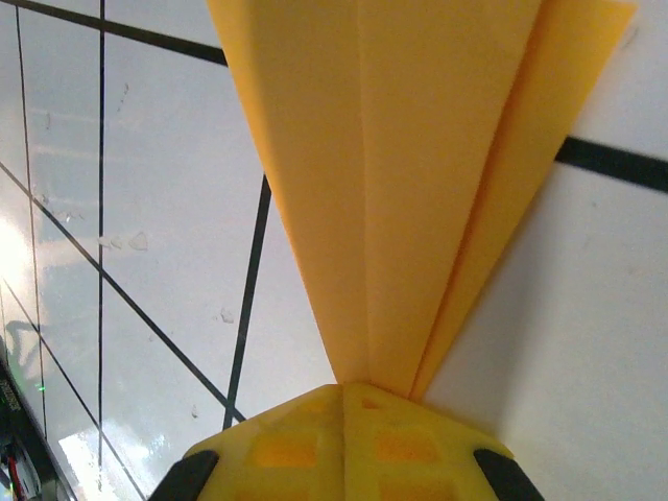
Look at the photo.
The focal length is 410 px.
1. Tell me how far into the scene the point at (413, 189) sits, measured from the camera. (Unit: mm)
74 mm
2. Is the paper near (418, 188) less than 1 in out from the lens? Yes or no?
No
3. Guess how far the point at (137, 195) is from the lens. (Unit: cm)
15.0 cm
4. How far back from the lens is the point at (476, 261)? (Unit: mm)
70 mm
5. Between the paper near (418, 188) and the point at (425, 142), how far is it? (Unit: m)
0.008 m
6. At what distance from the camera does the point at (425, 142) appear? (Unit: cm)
7.0 cm
